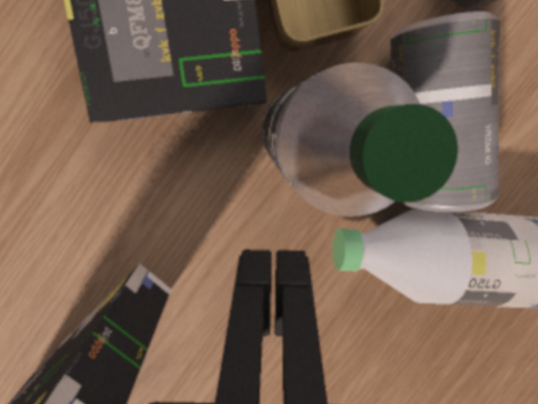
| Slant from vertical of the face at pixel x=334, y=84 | 32° |
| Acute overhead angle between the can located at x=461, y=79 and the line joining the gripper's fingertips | 83° |
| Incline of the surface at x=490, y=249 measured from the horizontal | 31° |
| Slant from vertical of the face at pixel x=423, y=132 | 90° |
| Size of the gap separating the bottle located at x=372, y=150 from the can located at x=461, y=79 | 26 mm |
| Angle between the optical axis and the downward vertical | 15° |
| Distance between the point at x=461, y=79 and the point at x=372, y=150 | 143 mm |
